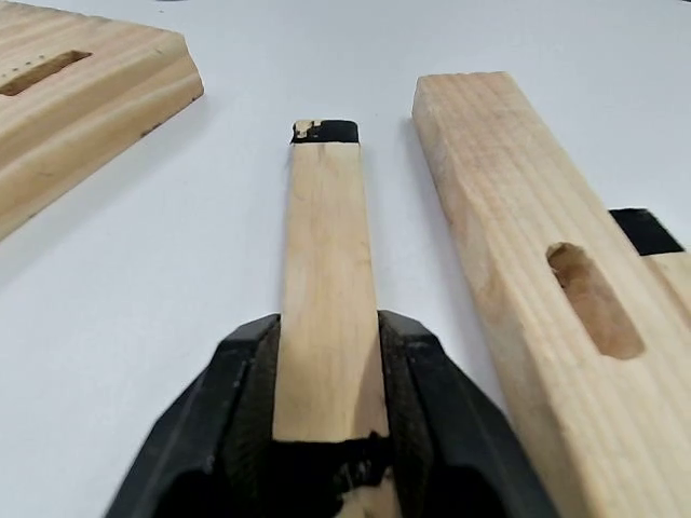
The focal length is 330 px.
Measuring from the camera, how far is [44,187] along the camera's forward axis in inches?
5.33

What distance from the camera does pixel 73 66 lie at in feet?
0.467

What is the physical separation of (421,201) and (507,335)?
0.233 ft

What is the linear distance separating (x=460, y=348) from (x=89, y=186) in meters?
0.170

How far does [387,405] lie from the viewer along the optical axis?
0.084m

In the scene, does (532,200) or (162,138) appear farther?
(162,138)

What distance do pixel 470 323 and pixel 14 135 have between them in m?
0.180

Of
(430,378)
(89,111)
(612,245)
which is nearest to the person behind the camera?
(430,378)

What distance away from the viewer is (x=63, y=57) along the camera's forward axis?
0.147m

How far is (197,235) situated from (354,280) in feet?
0.234

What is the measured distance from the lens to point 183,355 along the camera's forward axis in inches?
4.18

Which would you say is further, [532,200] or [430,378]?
[532,200]

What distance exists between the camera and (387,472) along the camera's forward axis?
7.5 cm

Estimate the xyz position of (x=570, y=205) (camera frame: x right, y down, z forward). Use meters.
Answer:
(0.077, -0.026, 0.110)

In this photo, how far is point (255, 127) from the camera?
17.3 centimetres

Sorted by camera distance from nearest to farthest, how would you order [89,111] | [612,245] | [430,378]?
[430,378] → [612,245] → [89,111]

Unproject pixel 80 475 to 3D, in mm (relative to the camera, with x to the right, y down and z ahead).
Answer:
(-70, 52, 87)

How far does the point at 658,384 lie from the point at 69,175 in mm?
216

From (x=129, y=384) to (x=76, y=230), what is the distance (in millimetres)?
76

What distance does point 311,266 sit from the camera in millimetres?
107

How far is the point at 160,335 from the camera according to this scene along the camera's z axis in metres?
0.110

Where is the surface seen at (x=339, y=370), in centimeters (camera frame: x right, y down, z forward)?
(-0.1, 2.4, 8.9)
